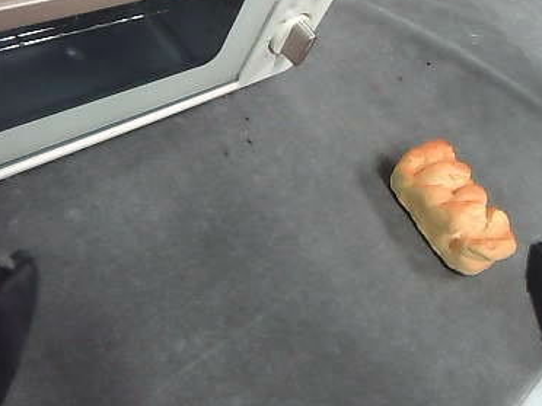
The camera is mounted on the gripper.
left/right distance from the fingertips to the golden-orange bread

Right by 5.2 inches.

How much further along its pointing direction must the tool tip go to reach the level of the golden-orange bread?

12.1 inches.

